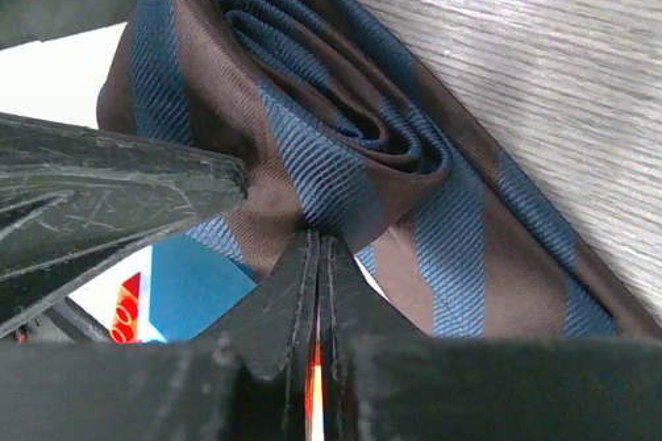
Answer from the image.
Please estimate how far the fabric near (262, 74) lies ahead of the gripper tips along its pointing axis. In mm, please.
Approximately 16 mm.
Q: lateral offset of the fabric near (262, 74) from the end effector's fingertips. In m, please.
About 0.01 m to the left, I think.
